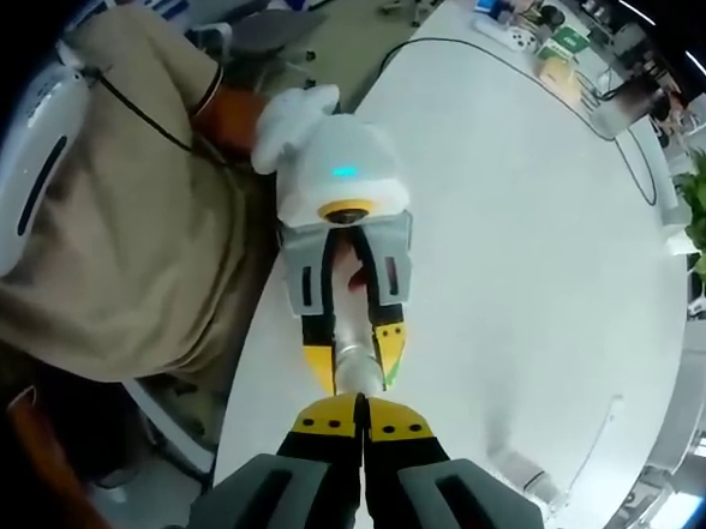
nearest to cam (pixel (546, 419)|pixel (392, 377)) - Pixel (392, 377).
pixel (180, 325) depth - 8.3 inches.
nearer to lens (pixel (271, 65) / pixel (484, 170)) - Pixel (484, 170).
